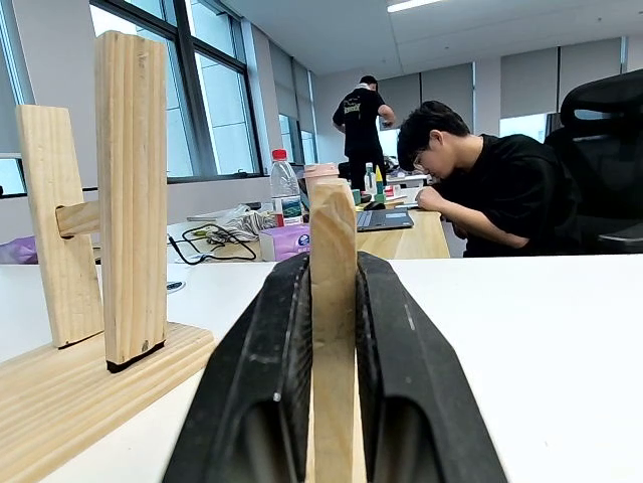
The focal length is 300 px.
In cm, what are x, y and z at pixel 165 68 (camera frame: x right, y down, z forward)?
(-10.0, -11.4, 18.9)

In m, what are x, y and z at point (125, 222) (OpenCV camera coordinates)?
(-0.127, -0.019, 0.192)

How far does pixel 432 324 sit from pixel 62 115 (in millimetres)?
349

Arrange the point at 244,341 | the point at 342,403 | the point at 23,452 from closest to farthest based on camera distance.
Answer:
the point at 244,341 → the point at 342,403 → the point at 23,452

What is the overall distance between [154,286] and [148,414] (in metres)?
0.081

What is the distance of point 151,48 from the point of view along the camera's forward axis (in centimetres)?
18.1

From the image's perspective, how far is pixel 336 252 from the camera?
8.1cm

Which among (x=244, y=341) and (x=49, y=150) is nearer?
(x=244, y=341)

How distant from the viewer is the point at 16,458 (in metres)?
0.154

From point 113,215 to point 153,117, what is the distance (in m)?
0.066

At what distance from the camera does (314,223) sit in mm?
80

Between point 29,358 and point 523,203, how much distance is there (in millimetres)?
1008

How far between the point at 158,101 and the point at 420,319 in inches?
8.18

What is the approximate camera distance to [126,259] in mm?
197

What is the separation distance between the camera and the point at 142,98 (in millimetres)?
184

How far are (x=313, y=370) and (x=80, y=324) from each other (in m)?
0.275

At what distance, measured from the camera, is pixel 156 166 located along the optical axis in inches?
7.79

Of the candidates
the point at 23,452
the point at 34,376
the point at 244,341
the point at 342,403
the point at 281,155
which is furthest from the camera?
the point at 281,155

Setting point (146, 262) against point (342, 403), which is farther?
point (146, 262)

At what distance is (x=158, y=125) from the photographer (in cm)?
19.3

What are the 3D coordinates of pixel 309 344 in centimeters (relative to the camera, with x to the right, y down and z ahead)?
(-0.5, 2.5, 8.2)

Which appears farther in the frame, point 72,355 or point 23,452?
point 72,355

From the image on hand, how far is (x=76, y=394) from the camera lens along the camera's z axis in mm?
198
